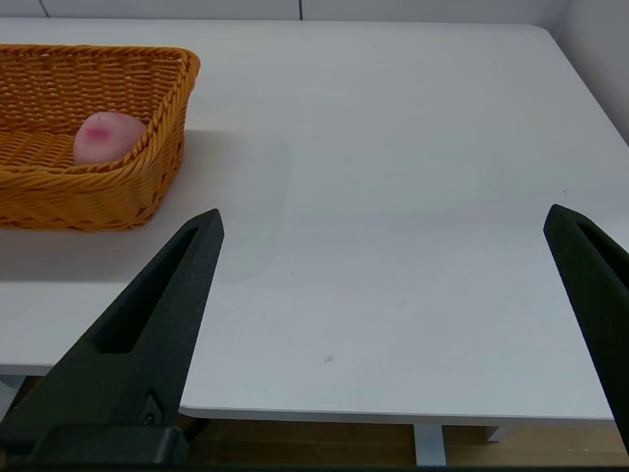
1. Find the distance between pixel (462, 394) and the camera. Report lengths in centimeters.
~23.7 cm
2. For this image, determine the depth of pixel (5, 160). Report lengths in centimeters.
~40.6 cm
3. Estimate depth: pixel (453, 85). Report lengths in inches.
~19.2 in
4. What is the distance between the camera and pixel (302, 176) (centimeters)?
~38.2 cm
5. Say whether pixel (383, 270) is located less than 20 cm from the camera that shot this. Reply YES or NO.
NO
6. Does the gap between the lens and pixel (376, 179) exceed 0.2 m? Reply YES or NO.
YES
